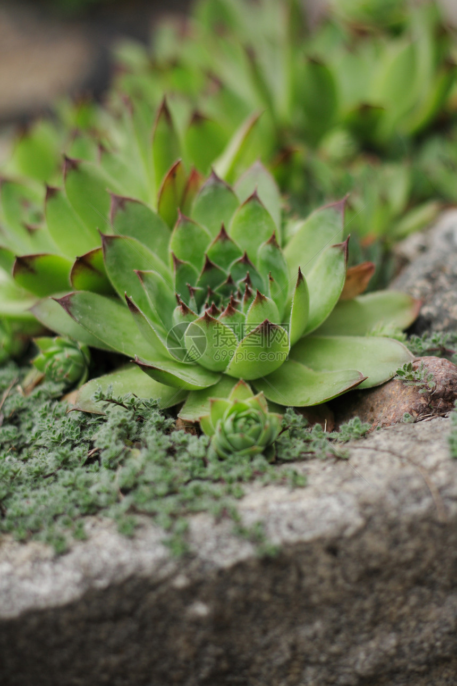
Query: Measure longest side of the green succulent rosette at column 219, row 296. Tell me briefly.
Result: Somewhere around 102 mm.
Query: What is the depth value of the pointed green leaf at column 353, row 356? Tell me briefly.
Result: About 179 mm from the camera.
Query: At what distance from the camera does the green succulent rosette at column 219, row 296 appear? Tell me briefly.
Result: Approximately 185 mm.
